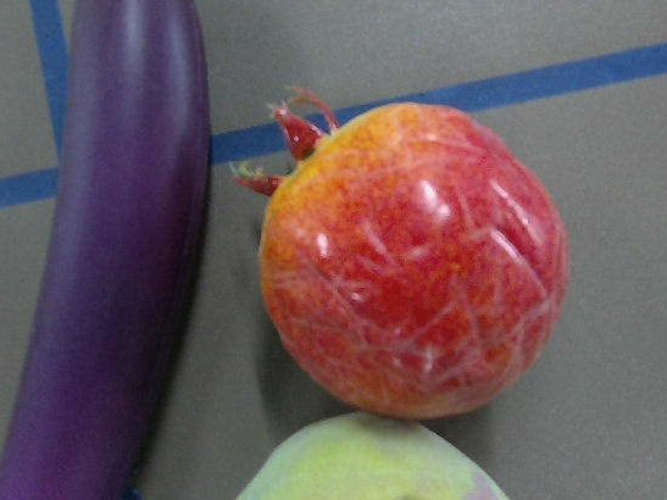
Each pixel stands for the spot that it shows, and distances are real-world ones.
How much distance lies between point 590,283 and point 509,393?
46 mm

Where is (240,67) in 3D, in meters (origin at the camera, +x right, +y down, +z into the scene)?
(-0.033, -0.064, 0.199)

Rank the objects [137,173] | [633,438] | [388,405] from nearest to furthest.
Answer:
1. [388,405]
2. [137,173]
3. [633,438]

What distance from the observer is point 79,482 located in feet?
0.54

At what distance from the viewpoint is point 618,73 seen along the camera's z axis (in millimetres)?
192

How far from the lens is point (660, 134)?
19.0cm

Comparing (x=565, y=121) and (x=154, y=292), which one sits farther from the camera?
(x=565, y=121)

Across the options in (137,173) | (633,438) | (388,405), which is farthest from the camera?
(633,438)

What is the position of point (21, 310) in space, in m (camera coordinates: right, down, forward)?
(-0.110, 0.021, 0.198)

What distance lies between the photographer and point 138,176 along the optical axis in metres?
0.16

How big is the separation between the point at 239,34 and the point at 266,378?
121mm

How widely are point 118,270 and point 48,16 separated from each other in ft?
0.35

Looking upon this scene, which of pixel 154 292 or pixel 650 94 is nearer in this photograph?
pixel 154 292

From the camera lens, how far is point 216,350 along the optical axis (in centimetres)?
19.3

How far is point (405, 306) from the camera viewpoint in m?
0.12

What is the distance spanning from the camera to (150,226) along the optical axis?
0.16 meters

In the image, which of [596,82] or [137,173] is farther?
[596,82]

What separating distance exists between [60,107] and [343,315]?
0.14m

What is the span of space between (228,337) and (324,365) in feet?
0.23

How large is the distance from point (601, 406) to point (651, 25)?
130 millimetres

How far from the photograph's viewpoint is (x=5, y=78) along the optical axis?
8.01 inches

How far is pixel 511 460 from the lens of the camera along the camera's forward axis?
18.6 centimetres

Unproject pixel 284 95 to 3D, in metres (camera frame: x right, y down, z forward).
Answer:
(-0.017, -0.054, 0.198)
